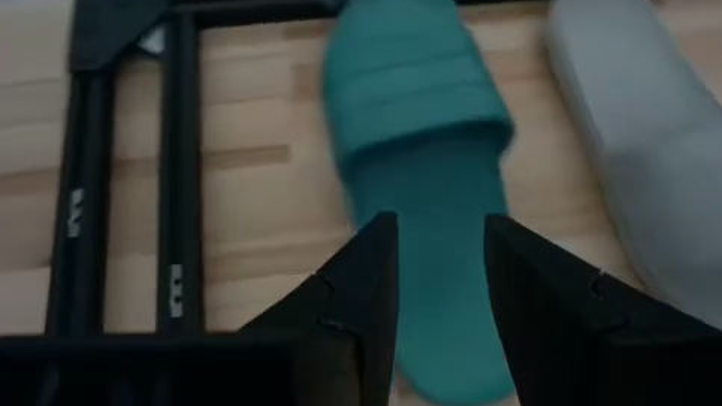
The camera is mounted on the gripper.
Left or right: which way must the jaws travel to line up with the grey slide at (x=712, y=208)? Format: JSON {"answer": "right"}
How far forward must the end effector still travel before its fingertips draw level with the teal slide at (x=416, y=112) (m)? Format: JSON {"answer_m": 0.152}
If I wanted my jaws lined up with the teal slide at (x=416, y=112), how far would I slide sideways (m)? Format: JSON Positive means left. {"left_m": 0.001}
